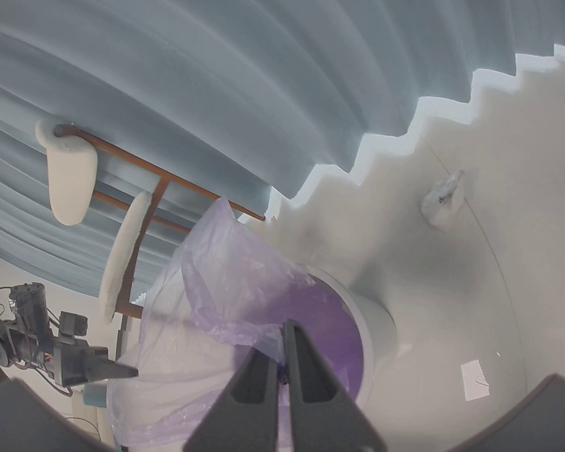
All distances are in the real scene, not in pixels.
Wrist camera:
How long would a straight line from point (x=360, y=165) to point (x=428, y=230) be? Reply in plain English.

0.28 m or so.

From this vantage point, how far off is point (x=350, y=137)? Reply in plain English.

I'd estimate 0.48 m.

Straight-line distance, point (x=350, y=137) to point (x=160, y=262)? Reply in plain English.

Around 1.20 m, point to point.

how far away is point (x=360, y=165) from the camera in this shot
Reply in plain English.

Around 0.53 m.

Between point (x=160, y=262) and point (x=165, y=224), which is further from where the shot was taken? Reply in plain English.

The more distant is point (x=160, y=262).

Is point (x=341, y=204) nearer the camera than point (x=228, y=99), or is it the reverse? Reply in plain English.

Point (x=228, y=99) is in front.

